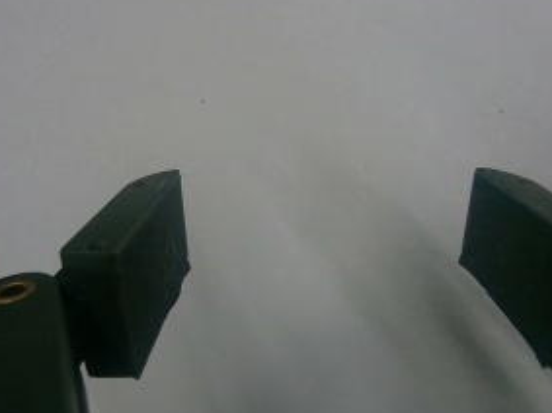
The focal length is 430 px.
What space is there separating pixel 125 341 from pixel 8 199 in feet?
0.481

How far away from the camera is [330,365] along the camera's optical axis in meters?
0.127

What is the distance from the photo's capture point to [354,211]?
14.1 centimetres

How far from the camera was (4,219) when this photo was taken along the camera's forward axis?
7.33 inches

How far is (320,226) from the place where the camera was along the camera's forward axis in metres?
0.143

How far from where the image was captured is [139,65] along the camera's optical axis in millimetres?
193

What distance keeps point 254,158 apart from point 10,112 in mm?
131

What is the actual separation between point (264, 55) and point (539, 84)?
0.102m

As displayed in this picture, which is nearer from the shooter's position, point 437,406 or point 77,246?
point 77,246

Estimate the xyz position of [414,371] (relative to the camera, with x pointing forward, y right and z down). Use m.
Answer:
(0.120, 0.040, 0.047)

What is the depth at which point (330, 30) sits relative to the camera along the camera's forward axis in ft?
0.552

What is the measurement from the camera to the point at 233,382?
134 mm

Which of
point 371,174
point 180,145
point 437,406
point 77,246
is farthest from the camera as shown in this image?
point 180,145

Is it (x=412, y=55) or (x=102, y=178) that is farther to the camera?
(x=102, y=178)

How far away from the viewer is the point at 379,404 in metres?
0.120

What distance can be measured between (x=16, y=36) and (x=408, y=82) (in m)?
0.203

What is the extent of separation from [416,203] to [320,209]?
1.24 inches

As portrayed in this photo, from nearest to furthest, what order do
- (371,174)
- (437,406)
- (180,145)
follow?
(437,406) → (371,174) → (180,145)

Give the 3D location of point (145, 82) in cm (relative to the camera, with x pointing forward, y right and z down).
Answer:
(18.8, -5.7, -5.4)

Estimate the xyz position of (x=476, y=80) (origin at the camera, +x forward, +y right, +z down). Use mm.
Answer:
(143, 70, -44)

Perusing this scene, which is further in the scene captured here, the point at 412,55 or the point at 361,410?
the point at 412,55

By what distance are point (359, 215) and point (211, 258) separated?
0.054 meters

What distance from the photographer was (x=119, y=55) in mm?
199
